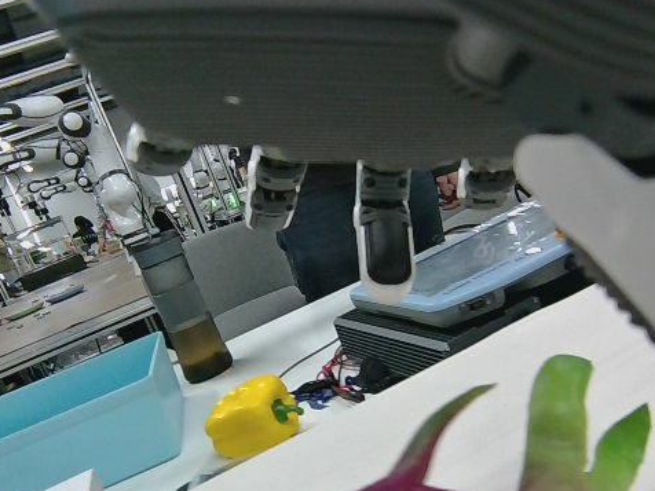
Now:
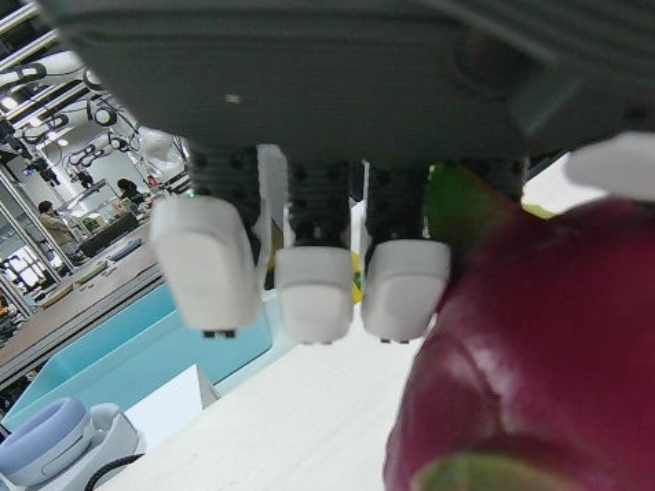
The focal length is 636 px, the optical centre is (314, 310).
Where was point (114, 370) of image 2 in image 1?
[7, 456]
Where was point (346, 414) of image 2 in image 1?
out of view
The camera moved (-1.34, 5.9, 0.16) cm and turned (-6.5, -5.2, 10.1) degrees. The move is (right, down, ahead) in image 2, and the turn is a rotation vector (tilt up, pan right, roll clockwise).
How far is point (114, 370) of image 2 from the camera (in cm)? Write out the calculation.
Match in image 1: (7, 456)
Lens distortion: small
With the camera's turn undone = (7, 456) rotated by (6.5, 5.2, -10.1) degrees = (103, 421)
Disparity in y = 421 - 370 = 51 px
Pixels from centre = 421 - 310 = 111 px
Depth = (focal length × move down - pixels from centre × move ahead) / disparity = (636 × 5.9 - 111 × 0.16) / 51 = (3752.4 - 17.76) / 51 = 3734.64 / 51 = 73.2 cm
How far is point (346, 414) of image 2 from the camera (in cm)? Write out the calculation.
Match in image 1: out of view, so can't triangulate
Estimated depth ≈ 33.6 cm
